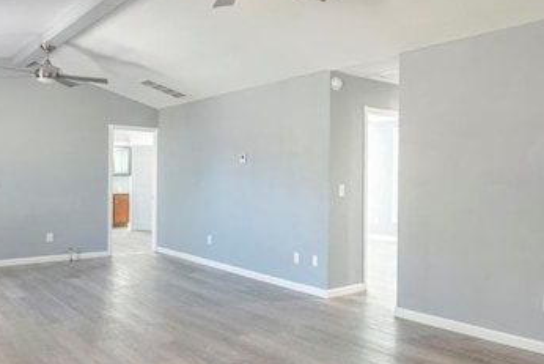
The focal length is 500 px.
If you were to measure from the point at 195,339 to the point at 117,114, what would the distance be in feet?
18.0

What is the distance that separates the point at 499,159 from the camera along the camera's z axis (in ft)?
12.9

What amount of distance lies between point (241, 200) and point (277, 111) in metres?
1.40

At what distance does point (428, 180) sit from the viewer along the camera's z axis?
4.47 metres

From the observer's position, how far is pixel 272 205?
6.32 m

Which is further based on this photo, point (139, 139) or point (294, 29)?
point (139, 139)

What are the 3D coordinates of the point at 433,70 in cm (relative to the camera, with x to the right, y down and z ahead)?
(148, -102, 442)

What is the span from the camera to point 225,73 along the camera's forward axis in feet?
21.0

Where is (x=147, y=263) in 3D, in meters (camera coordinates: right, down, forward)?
(-1.89, 1.26, 7.85)

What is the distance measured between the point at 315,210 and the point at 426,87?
1.93 metres

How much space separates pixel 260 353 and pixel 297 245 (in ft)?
7.32

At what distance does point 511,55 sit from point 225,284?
417 cm

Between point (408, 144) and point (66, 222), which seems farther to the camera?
point (66, 222)

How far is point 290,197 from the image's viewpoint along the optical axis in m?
6.04

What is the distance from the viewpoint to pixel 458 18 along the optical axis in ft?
12.7

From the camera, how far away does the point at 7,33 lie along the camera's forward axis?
5.84 metres

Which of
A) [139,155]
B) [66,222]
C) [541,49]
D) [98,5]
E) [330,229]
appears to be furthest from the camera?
[139,155]

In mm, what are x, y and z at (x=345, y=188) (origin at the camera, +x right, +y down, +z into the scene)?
(861, 73, 5698)

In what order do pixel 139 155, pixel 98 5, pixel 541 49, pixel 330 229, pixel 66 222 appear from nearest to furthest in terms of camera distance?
pixel 541 49, pixel 98 5, pixel 330 229, pixel 66 222, pixel 139 155

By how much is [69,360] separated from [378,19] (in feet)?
11.8

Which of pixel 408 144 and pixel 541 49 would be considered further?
pixel 408 144

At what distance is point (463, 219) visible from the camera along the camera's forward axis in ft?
13.7

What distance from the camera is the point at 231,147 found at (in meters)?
7.07
